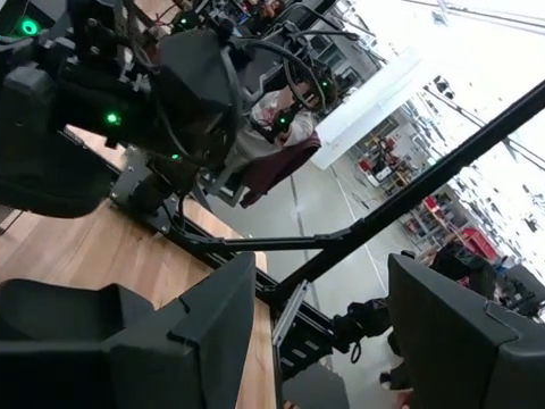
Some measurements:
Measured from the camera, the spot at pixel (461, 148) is 26 in away.
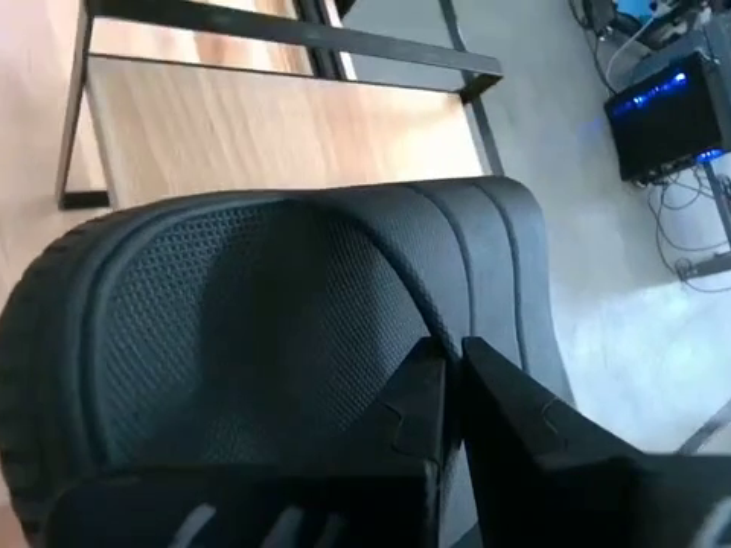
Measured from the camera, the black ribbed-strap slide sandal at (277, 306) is 5 in away.
